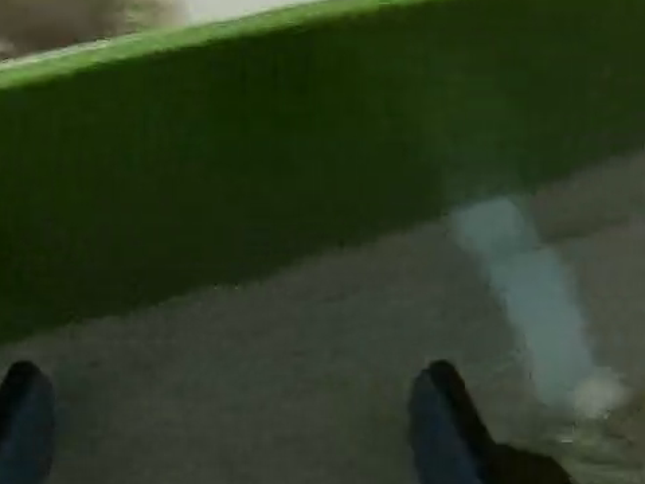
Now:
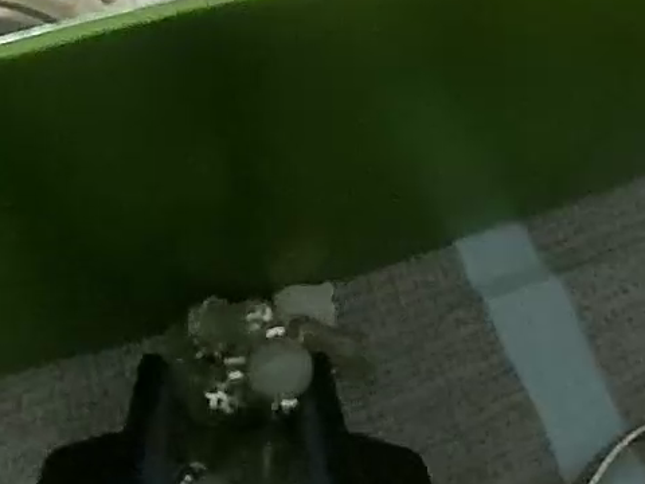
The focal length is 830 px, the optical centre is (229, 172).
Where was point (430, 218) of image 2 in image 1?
[427, 193]
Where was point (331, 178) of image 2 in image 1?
[367, 159]
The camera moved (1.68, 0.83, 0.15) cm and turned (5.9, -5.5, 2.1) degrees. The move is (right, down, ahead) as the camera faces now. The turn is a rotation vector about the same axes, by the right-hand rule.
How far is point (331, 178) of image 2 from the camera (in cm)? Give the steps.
In image 1: (367, 159)
Lens distortion: small
Corrected for the turn = (367, 159) rotated by (-5.9, 5.5, -2.1) degrees = (452, 239)
Parallax in x = 452 - 331 = 121 px
Pixels from centre = 452 - 229 = 223 px
Depth = (focal length · move right - pixels from centre · move ahead) / parallax = (830 · 1.68 - 223 · 0.15) / 121 = (1394.4 - 33.45) / 121 = 1360.95 / 121 = 11.2 cm
